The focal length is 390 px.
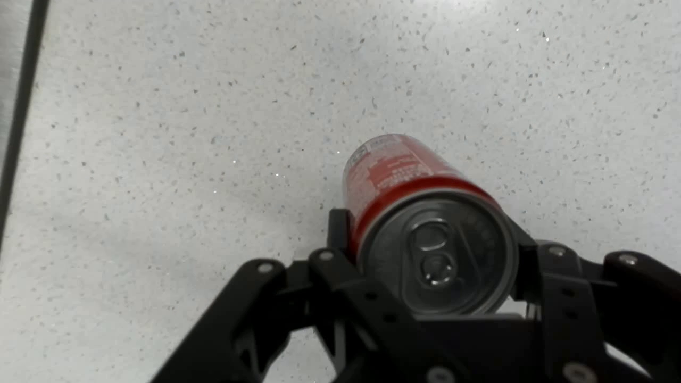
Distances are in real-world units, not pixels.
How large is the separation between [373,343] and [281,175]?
188mm

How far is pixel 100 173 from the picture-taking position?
25.6 cm

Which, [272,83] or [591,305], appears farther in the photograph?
[272,83]

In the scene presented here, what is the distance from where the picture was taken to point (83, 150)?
0.250 m

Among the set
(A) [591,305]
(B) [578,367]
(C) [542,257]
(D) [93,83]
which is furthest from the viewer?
(D) [93,83]

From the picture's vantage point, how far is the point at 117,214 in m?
0.266

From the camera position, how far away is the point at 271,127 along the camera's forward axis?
0.249 m

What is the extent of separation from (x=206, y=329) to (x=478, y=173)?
0.214 metres

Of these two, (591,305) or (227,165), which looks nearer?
(591,305)

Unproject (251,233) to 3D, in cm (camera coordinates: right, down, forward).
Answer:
(-6.4, 2.9, 27.1)

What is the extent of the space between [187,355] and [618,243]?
0.304 m

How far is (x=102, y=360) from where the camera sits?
0.305m

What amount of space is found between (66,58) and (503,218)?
0.255m

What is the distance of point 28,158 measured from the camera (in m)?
0.251

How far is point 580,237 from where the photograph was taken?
279mm

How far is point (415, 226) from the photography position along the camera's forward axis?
0.133 meters

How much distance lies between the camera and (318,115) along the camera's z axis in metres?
0.246

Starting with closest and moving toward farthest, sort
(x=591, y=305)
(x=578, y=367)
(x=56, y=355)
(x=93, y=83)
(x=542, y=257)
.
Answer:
(x=578, y=367) → (x=591, y=305) → (x=542, y=257) → (x=93, y=83) → (x=56, y=355)

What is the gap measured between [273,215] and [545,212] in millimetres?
189

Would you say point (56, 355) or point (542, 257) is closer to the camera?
point (542, 257)

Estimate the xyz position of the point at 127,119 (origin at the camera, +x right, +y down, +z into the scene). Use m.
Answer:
(-0.135, -0.045, 0.244)

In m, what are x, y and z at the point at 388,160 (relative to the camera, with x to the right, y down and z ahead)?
(0.019, -0.013, 0.163)

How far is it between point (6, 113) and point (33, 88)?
2.4 centimetres
